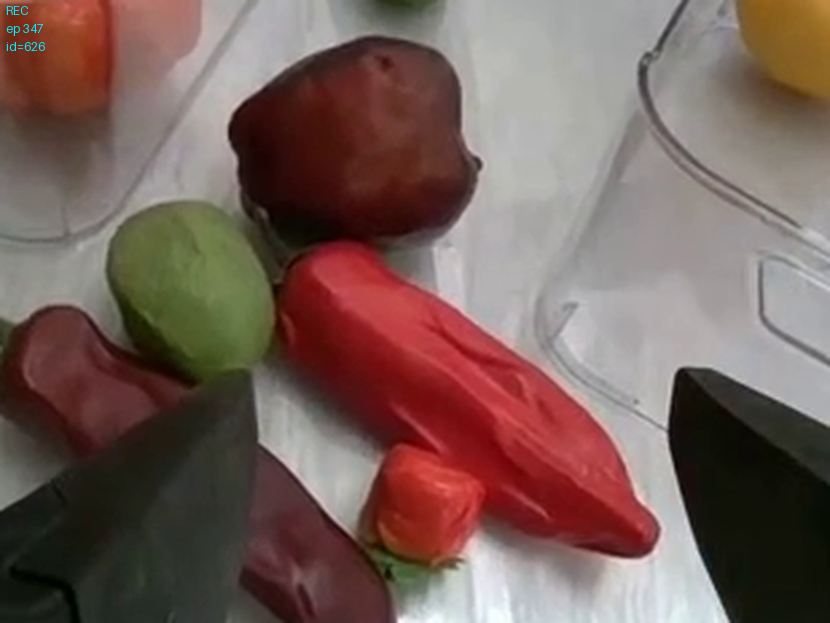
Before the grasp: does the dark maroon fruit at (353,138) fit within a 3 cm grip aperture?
no

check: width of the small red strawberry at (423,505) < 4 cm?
yes

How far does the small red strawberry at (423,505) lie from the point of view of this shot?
22.4 cm

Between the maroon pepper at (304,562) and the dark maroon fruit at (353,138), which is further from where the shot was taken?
the dark maroon fruit

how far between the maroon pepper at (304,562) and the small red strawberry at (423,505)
3.4 cm

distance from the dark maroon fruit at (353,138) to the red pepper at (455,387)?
7.6 cm

